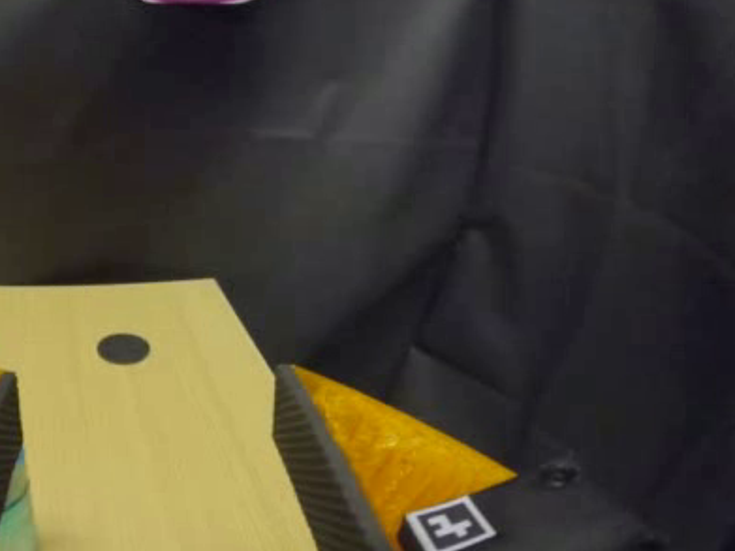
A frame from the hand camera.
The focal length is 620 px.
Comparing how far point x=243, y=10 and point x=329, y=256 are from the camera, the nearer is point x=243, y=10.
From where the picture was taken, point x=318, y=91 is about 78 centimeters away.
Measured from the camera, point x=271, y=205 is 82 centimeters away.
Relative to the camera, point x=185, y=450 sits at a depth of 52 centimeters.
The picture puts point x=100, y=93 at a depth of 64 centimeters.
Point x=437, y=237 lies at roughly 99 centimeters from the camera.
